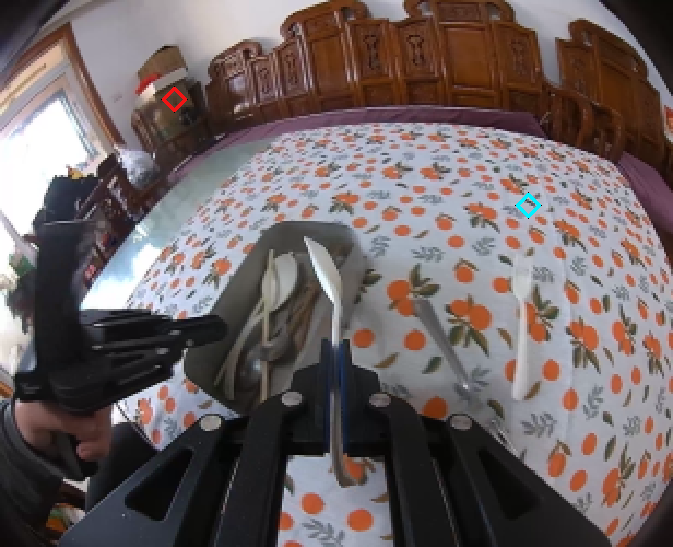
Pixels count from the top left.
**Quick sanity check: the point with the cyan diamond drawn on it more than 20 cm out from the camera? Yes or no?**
Yes

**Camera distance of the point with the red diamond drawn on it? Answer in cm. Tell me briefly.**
127.1 cm, roughly.

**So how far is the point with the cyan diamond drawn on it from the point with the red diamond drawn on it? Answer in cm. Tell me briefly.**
Roughly 216.4 cm.

